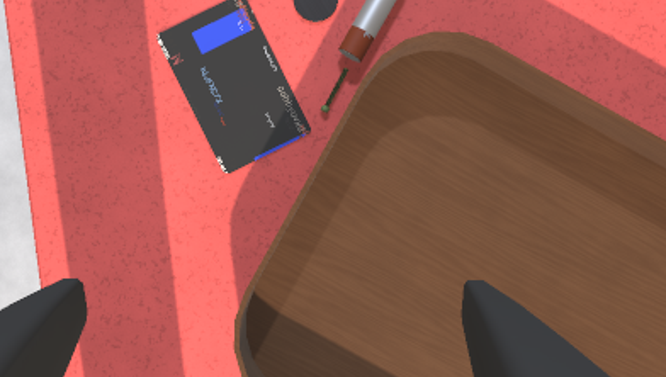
**Determine whether the surface at (586, 219) is positioned at a distance of less than 30 cm from the camera. (Y/N)**
N

**Let me know the depth of the bolt at (333, 90). Answer in a sentence.**
The distance from the camera to the bolt at (333, 90) is 40 cm.

**the depth at the card at (233, 84)? Answer in a sentence.**
The distance from the camera to the card at (233, 84) is 40 cm.

**In three-dimensional space, how far apart are the card at (233, 84) and the surface at (575, 185)? Answer in a sentence.**
The distance from the card at (233, 84) to the surface at (575, 185) is 20 cm.

**Along the viewing direction, how far away is the surface at (269, 58)? Answer in a sentence.**
The camera is separated from the surface at (269, 58) by 40 cm.

